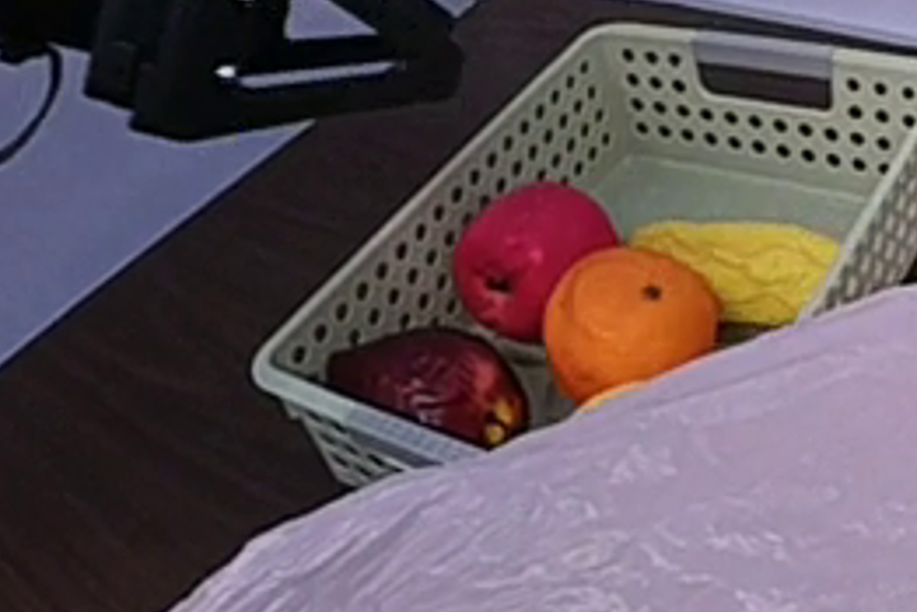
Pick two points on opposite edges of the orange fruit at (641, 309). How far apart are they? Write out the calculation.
Real size ≈ 7.2 cm
Endpoints: (546, 341), (709, 287)
Apparent size = √((709 - 546)² + (341 - 287)²) = 172 px
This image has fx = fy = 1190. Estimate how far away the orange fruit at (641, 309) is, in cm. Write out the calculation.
Depth = focal length × real size / apparent size = 1190 × 7.2 / 172 = 49.8 cm
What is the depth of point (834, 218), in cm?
58.1
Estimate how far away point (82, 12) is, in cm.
33.4
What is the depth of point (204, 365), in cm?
64.9
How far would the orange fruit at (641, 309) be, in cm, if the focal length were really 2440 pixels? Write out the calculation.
Depth = focal length × real size / apparent size = 2440 × 7.2 / 172 = 102.1 cm
